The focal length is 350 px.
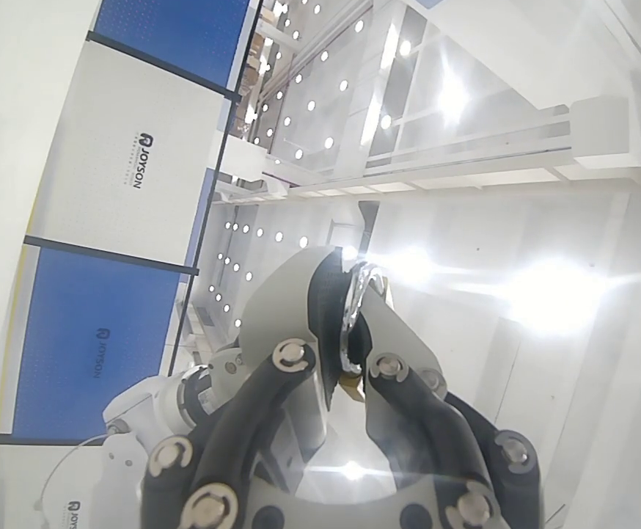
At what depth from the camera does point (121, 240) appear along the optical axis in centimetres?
281.6

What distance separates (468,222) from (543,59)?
11.824 ft

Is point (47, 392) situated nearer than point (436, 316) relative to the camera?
Yes

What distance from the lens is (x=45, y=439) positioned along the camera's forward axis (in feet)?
9.20

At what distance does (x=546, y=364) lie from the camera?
488.7 cm

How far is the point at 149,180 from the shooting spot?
2810 millimetres

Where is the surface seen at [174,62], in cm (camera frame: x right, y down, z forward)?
(-108.4, -149.3, 272.0)

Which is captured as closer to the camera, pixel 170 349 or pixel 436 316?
pixel 170 349

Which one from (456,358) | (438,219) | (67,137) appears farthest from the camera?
(438,219)

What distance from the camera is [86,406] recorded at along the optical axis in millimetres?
2897

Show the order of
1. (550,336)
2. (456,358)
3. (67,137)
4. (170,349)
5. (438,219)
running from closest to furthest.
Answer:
(67,137), (170,349), (550,336), (456,358), (438,219)

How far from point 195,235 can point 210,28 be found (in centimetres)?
158.5

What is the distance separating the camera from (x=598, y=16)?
10.885 ft

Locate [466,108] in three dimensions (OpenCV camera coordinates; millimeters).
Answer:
(2618, -2811, 6179)

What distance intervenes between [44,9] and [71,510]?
3.94 meters

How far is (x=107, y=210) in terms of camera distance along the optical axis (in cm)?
275.0

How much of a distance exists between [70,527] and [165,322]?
6.385 feet

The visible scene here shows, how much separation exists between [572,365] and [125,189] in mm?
5795

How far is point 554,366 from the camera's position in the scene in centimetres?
479.9

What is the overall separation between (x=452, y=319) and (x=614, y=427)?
298.8 centimetres

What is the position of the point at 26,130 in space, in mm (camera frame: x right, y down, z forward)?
(-317, -144, 395)

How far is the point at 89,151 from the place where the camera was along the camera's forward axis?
2.65 metres

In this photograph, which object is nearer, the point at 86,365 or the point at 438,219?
the point at 86,365
